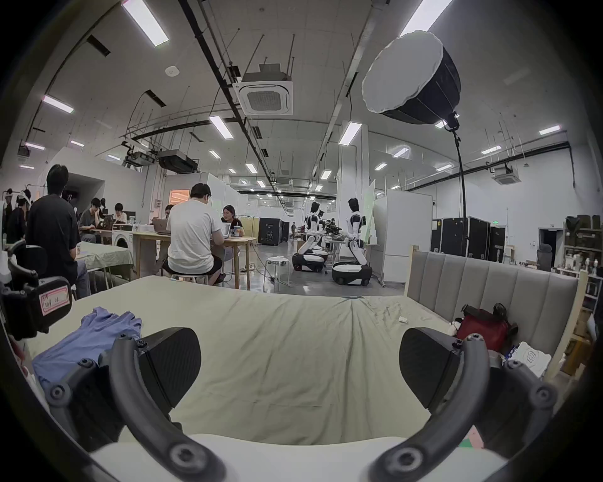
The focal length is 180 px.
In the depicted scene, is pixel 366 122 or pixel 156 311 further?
pixel 366 122

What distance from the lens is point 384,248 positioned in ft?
10.125

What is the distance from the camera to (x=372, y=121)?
5170 mm

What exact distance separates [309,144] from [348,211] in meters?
3.689

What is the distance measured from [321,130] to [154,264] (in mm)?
6963

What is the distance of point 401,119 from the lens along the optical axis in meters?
0.950

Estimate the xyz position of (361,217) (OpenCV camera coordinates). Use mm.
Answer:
(1021, -410, 2926)

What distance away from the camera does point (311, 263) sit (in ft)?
12.513

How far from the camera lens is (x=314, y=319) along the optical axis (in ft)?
2.636

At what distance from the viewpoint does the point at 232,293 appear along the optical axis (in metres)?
1.040

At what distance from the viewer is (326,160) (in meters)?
7.293

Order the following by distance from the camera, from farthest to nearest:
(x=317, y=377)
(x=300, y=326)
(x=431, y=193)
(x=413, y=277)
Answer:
(x=431, y=193)
(x=413, y=277)
(x=300, y=326)
(x=317, y=377)

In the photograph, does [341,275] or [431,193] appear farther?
[431,193]

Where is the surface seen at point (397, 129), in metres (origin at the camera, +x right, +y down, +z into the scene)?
(3.598, -4.224, 5.245)

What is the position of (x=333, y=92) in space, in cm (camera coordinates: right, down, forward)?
(94.3, -436.6, 399.9)

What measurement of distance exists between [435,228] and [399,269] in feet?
7.118

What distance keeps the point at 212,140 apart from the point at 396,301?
902.6cm

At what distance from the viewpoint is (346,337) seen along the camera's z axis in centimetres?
65.2

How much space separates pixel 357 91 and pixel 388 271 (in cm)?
488.2

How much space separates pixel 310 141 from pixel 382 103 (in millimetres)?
6969

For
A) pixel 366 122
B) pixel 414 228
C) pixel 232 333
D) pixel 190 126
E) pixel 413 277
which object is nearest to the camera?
pixel 232 333

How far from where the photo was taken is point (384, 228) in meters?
3.125
